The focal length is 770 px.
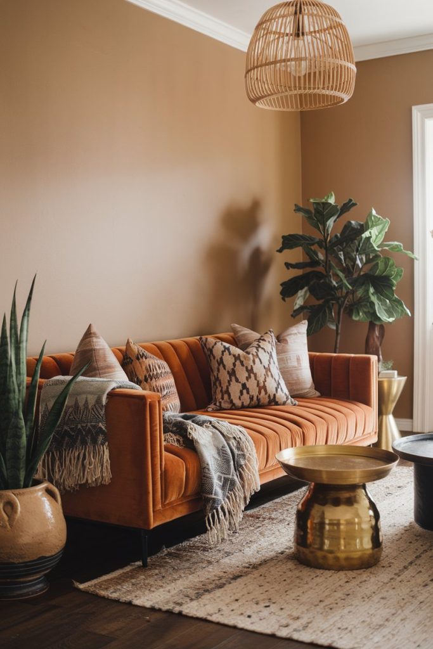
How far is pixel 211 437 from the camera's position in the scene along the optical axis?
3.12 m

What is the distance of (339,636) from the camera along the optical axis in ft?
7.37

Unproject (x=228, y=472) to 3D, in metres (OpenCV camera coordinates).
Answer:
(0.05, 0.60, 3.10)

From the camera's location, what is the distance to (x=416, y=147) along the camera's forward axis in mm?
5398

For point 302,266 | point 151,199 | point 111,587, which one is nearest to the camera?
point 111,587

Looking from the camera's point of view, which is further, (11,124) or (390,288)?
(390,288)

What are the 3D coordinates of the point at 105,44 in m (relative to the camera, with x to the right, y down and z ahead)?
(-0.59, -1.48, 4.05)

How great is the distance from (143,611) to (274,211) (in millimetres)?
3631

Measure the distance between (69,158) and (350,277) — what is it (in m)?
2.15

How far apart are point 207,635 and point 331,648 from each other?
14.8 inches

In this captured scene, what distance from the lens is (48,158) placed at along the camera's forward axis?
12.2 ft

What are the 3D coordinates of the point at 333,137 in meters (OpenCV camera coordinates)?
(0.88, -1.40, 5.76)

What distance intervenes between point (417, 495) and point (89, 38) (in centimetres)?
276

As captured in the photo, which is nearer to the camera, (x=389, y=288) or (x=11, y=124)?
(x=11, y=124)

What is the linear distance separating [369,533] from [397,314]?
243 cm

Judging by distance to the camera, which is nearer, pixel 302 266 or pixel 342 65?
pixel 342 65

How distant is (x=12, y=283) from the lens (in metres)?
3.52

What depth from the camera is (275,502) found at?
12.4 feet

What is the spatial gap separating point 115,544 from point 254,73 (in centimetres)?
222

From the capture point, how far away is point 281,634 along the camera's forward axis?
2.28 meters

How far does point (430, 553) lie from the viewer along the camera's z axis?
298 cm

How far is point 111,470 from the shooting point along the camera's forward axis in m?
2.86

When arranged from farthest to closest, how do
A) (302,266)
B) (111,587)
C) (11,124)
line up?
(302,266), (11,124), (111,587)
